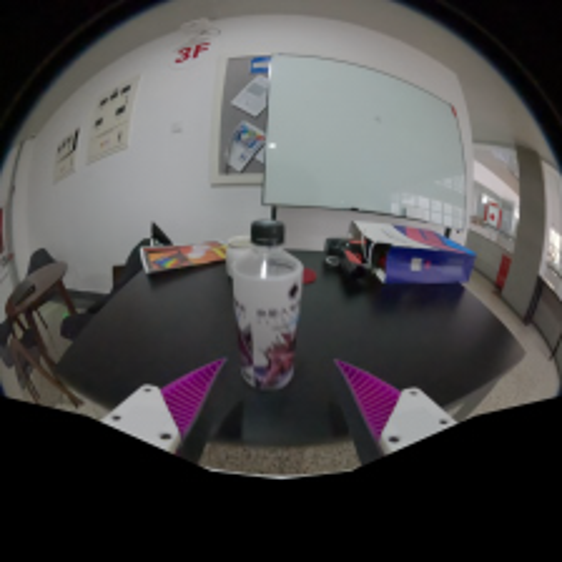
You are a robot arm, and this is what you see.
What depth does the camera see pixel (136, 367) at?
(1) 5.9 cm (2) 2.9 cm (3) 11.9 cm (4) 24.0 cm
(4)
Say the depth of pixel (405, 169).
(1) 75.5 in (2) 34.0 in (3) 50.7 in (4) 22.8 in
(2)
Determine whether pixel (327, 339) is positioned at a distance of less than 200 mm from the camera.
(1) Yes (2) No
(2)
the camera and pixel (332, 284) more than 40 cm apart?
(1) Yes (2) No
(1)
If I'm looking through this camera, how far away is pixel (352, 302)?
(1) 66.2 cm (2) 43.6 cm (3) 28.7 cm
(2)
